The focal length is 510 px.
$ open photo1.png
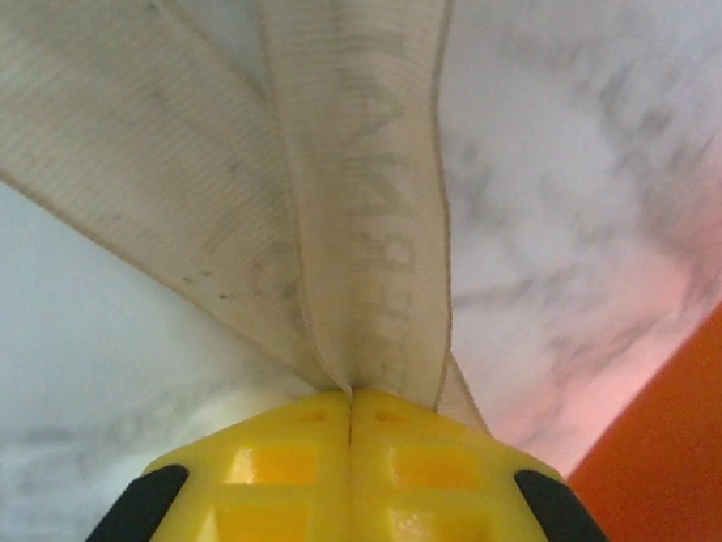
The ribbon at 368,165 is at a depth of 0.067 m.
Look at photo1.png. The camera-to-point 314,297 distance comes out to 0.076 m.
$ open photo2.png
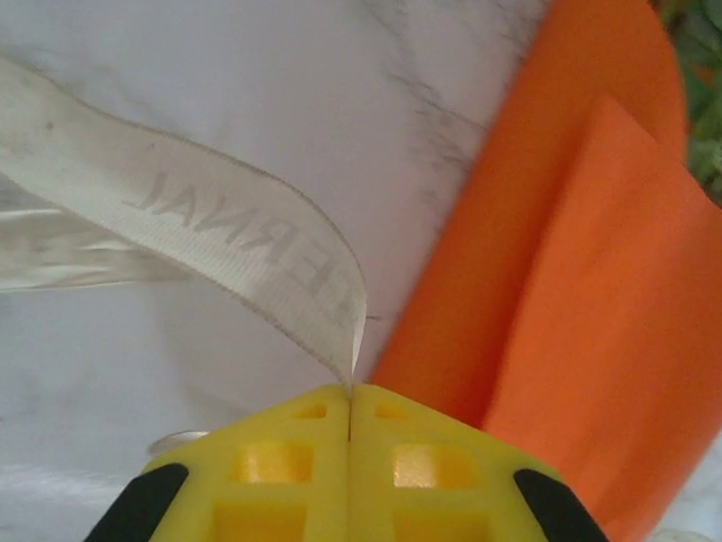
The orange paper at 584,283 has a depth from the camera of 0.198 m.
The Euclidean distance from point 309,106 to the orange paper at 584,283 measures 0.123 m.
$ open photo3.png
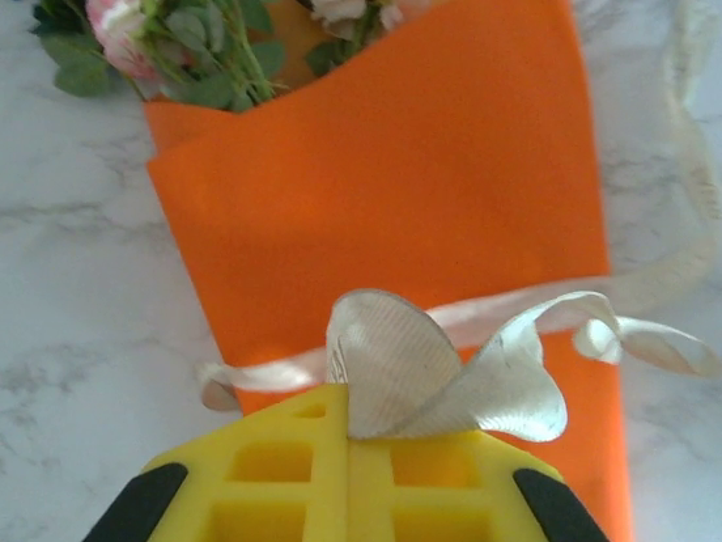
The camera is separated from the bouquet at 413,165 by 0.302 m.
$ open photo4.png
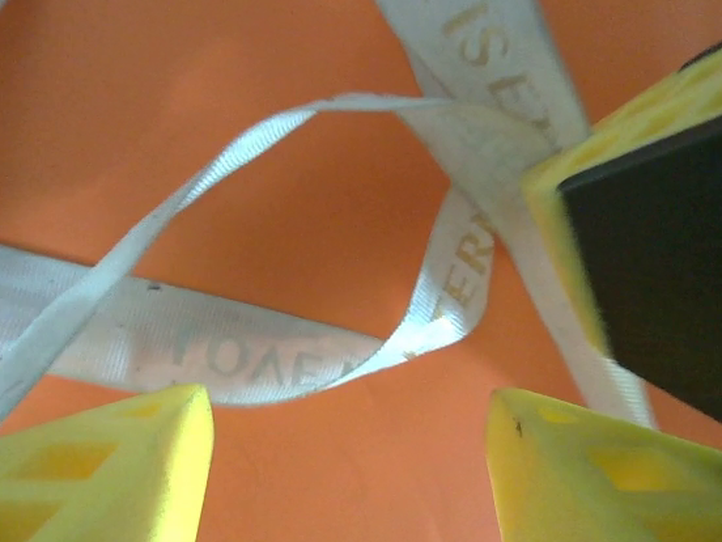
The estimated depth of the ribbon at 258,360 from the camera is 0.116 m.
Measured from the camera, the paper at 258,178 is 0.115 m away.
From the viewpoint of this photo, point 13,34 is 0.104 m away.
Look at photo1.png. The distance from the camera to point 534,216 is 0.078 m.
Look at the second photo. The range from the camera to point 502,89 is 0.215 m.
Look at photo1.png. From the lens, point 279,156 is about 0.063 m away.
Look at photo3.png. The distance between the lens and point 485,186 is 0.297 m.
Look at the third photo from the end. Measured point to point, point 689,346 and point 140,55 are 0.276 m apart.
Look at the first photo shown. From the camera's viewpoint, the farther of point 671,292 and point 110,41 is point 671,292.
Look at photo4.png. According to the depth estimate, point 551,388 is 0.127 m from the camera.
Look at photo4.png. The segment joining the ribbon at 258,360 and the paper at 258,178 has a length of 0.041 m.
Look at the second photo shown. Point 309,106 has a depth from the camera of 0.176 m.
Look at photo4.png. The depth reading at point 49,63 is 0.106 m.
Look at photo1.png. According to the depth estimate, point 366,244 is 0.073 m from the camera.
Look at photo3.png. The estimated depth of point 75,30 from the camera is 0.370 m.
